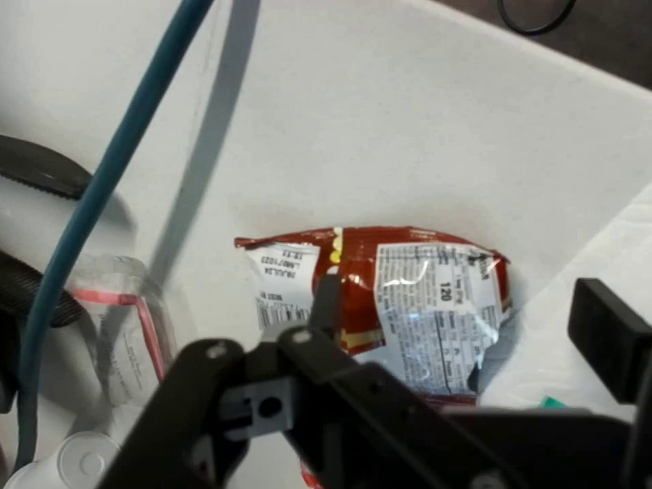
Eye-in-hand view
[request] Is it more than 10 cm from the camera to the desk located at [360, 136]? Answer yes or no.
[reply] Yes
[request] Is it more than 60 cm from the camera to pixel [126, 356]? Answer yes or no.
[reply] No
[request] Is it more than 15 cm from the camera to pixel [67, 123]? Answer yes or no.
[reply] Yes
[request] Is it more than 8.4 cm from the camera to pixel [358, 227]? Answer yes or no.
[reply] Yes
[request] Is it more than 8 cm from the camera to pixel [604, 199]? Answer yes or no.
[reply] Yes
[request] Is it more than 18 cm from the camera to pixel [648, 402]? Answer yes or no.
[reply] No
